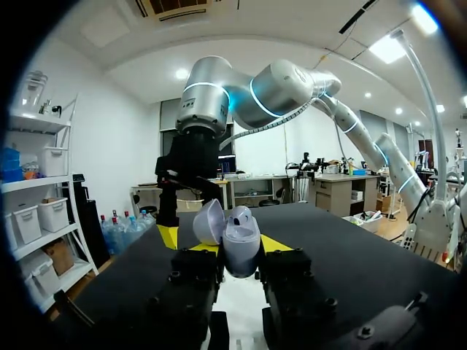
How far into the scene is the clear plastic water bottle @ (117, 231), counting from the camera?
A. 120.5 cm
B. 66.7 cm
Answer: A
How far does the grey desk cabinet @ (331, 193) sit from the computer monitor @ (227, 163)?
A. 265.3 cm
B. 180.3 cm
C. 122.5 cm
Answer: B
